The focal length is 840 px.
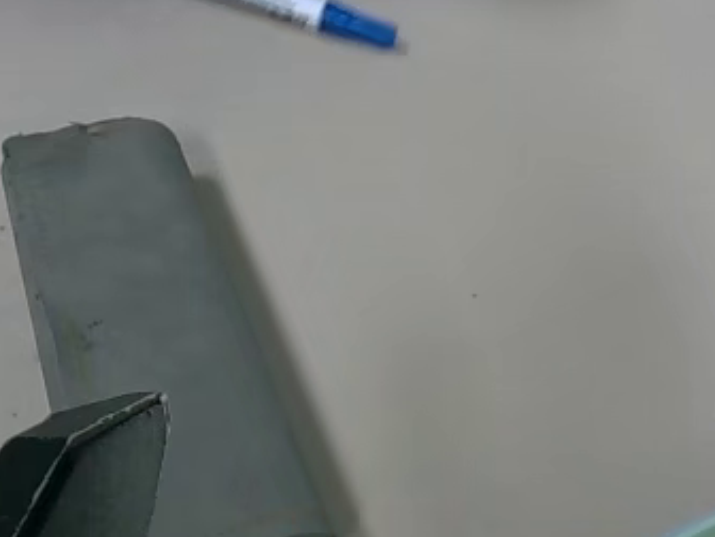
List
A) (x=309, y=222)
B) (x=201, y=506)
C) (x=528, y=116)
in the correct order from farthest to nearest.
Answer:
(x=528, y=116) > (x=309, y=222) > (x=201, y=506)

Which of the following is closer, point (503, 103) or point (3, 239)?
point (3, 239)

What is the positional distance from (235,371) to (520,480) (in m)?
0.085

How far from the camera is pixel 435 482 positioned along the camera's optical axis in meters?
0.228

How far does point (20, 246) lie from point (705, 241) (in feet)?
0.758

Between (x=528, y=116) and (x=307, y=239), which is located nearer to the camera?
(x=307, y=239)

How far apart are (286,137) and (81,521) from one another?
23.7 centimetres

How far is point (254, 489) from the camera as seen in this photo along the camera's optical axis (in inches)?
7.68

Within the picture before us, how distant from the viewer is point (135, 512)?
0.092 meters

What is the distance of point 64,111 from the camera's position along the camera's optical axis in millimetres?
296

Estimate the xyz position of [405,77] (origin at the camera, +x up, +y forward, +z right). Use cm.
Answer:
(7.3, 33.1, 1.8)

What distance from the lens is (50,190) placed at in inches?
9.64

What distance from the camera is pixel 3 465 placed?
73 millimetres

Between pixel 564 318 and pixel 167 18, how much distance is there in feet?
0.632

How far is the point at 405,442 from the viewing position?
0.770ft

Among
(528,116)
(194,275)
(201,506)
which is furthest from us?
(528,116)

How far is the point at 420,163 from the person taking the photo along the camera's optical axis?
0.303 m

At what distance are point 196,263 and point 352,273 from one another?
0.053 metres

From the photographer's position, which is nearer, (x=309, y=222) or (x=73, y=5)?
(x=309, y=222)

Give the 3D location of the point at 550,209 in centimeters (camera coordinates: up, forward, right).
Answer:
(2.0, 29.9, 6.8)

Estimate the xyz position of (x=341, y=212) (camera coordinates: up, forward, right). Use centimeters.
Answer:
(1.8, 28.4, -0.5)

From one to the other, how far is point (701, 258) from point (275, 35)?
0.597 ft

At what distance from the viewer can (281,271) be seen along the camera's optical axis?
26.6 cm
